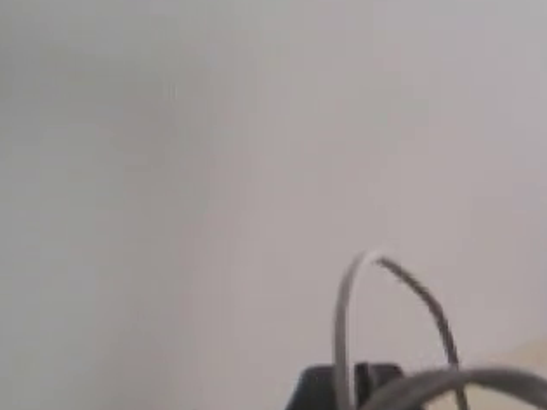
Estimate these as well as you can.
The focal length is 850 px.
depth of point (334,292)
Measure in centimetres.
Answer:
82.5 centimetres.
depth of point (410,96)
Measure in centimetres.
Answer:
78.6 centimetres.
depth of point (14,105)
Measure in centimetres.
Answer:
57.9 centimetres.
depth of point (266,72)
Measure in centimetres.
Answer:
68.4 centimetres.
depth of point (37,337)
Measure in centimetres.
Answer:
65.5 centimetres.
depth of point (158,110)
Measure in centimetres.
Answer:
64.0 centimetres.
